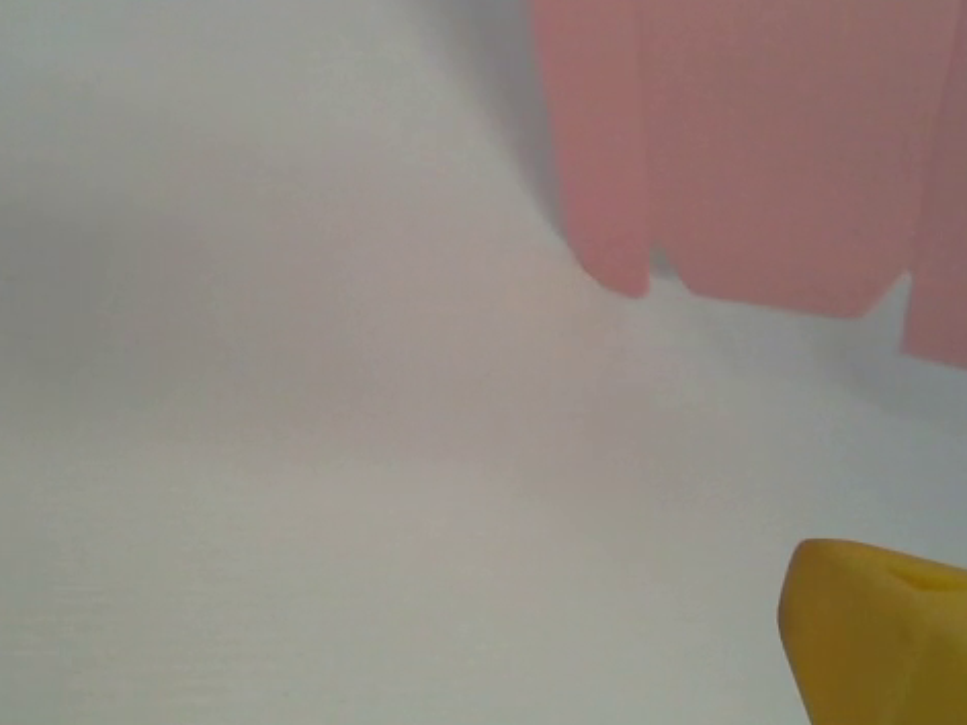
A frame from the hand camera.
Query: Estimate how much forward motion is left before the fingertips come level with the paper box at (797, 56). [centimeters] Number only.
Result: 23.9
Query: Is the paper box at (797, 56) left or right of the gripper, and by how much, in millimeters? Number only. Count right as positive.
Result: +151
